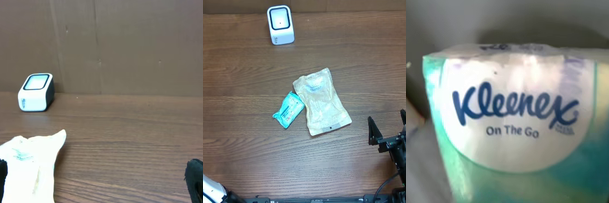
<question>please estimate depth for the Kleenex pack at (532, 131)
(in inches) Digits only.</question>
<answer>2.5</answer>
<question>What's the camera's distance to point (530, 21), in inches? Digits only.</question>
<answer>3.7</answer>
<question>Estimate the camera's range to point (525, 192). (in inches) Digits only.</question>
<answer>2.5</answer>
<question>does the camera sit more than 2 inches from point (427, 181)
Reply YES or NO.</question>
<answer>YES.</answer>
<question>Identify whichever of point (588, 132) and point (436, 195) lies farther from the camera.</question>
<answer>point (436, 195)</answer>
<question>From the camera, how far is point (452, 150), in inches? Digits only.</question>
<answer>2.7</answer>
<question>Quick one: depth of point (485, 118), in inches? Digits only.</question>
<answer>2.6</answer>
